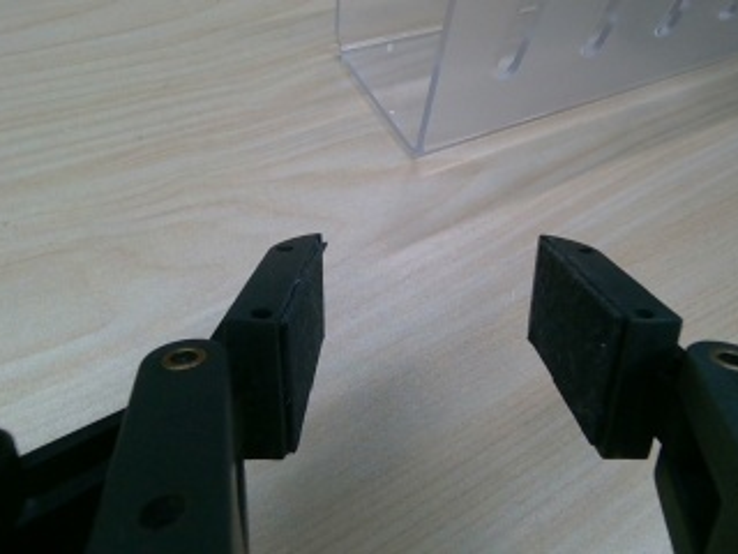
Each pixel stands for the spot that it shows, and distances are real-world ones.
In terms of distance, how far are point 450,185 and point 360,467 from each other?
0.100 meters

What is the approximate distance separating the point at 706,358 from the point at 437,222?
108 mm

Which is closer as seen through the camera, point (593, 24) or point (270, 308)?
point (270, 308)

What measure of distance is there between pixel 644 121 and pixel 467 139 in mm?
84

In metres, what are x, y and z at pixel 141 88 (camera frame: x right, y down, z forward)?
(-0.083, -0.069, 0.187)

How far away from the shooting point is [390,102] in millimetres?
195

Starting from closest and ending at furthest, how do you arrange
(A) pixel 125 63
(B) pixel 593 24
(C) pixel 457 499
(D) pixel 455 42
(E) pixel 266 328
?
(E) pixel 266 328
(C) pixel 457 499
(D) pixel 455 42
(B) pixel 593 24
(A) pixel 125 63

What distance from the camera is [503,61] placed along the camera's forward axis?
0.158 meters

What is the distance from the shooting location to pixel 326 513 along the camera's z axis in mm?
117

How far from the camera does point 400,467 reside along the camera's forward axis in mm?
124

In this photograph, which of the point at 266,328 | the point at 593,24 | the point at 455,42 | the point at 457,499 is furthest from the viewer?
the point at 593,24

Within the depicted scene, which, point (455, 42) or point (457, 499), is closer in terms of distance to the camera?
point (457, 499)

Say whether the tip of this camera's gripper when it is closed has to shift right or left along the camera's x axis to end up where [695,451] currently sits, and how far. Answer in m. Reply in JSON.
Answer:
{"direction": "right", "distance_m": 0.028}

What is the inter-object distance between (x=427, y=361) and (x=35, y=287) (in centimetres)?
11.0

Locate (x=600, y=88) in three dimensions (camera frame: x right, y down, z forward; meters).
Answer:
(0.095, -0.077, 0.200)

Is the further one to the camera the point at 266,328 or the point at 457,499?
the point at 457,499

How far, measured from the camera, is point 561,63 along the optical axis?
17.3 cm

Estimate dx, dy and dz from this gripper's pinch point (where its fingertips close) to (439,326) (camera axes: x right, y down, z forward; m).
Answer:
(0.005, 0.012, 0.035)

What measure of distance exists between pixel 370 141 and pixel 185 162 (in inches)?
2.52

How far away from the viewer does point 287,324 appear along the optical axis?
0.075 metres

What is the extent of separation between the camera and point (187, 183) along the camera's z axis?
166mm

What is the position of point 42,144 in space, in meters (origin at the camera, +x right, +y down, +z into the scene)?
(-0.107, -0.043, 0.169)

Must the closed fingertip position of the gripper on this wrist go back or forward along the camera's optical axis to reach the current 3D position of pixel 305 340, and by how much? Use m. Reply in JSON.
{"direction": "back", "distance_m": 0.023}

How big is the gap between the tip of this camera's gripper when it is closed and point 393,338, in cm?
3.6

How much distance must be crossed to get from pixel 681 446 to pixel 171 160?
0.163 meters

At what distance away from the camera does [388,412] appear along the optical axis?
131 millimetres

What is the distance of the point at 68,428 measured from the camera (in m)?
0.123
